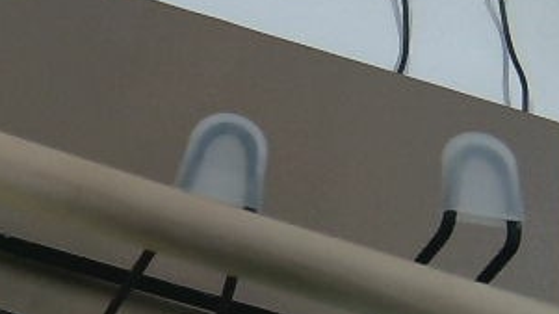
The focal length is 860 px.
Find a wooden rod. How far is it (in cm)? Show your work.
Pixel: (153, 194)
Endpoints: (186, 257), (205, 199)
Apparent span = √((205 − 186)² + (257 − 199)²) = 61 px
Physical span ≈ 1.2 cm
Distance from the camera = focal length × physical span / apparent span = 860 × 1.2 / 61 = 16.9 cm
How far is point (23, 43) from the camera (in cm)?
41.1
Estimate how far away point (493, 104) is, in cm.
43.8
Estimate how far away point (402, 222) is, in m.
0.397
